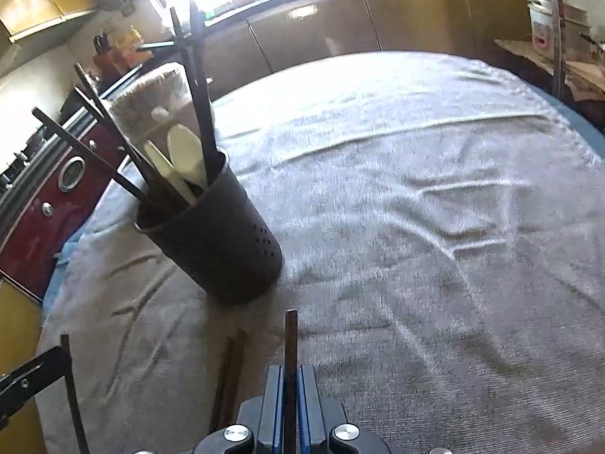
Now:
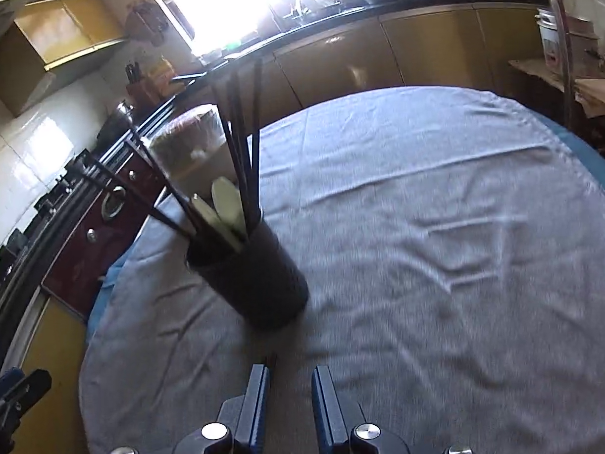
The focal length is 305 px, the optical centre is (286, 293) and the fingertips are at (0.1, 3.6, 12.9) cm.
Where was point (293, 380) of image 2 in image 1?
[267, 366]
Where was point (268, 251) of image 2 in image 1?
[230, 206]
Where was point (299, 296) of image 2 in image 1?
[271, 263]
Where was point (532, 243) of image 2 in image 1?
[540, 211]
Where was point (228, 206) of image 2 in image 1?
[186, 157]
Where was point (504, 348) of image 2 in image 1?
[520, 327]
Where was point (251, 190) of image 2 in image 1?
[209, 130]
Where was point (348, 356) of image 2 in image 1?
[333, 335]
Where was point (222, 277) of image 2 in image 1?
[175, 239]
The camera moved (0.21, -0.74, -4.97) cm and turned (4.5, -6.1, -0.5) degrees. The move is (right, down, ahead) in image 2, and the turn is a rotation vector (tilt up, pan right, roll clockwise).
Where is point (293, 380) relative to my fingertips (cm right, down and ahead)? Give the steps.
In image 1: (267, 366)
Lens distortion: too large to triangulate
Estimated depth ≈ 25.9 cm
Right of the camera ≈ 0.6 cm
Down from the camera ≈ 7.6 cm
Offset = (right, down, depth) − fingertips = (0.6, 7.6, 25.9) − (0.1, 3.6, 12.9) = (0.5, 4.0, 13.0) cm
If I closed now, would that point be between the fingertips? no
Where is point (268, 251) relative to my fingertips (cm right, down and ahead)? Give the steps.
In image 1: (230, 206)
Lens distortion: too large to triangulate
Estimated depth ≈ 24.7 cm
Right of the camera = (x − centre x) × depth / focal length = (268 − 286) × 24.7 / 305 = -1.5 cm
Down from the camera = (y − centre y) × depth / focal length = (251 − 293) × 24.7 / 305 = -3.4 cm
Offset = (right, down, depth) − fingertips = (-1.5, -3.4, 24.7) − (0.1, 3.6, 12.9) = (-1.6, -7.0, 11.8) cm
If I closed now, would that point be between the fingertips? no
